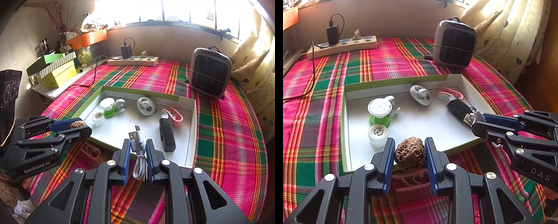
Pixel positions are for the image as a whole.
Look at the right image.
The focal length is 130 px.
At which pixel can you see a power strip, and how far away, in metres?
[343,46], 0.336 metres

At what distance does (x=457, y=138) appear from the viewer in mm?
206

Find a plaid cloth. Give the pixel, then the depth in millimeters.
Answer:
(297, 125), 157 millimeters

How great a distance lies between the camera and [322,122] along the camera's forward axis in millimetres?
177

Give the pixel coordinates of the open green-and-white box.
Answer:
(343, 125)

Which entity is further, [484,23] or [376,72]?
[484,23]

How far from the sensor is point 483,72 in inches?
15.81

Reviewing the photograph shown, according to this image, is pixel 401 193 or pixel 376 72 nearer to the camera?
pixel 401 193

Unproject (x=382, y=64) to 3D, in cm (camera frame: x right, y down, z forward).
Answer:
(-9.7, -12.2, 31.6)

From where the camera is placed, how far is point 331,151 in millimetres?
151

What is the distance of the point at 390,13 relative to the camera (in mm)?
437

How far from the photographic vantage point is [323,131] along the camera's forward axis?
0.167m

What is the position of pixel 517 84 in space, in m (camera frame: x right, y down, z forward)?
(0.780, -0.207, 0.831)

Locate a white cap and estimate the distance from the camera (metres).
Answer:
(378, 133), 0.164 metres

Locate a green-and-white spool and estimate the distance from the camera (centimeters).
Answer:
[379,112], 17.2 centimeters

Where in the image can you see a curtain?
[512,15]

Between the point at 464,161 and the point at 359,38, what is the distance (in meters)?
0.467

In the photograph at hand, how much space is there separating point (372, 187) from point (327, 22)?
621mm

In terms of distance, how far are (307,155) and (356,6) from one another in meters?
0.555

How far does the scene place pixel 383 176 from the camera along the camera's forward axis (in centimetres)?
7.3

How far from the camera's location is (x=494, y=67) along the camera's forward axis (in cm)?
68.2

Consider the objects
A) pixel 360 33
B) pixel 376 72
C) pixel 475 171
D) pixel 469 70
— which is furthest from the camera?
pixel 360 33

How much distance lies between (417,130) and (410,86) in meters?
0.090
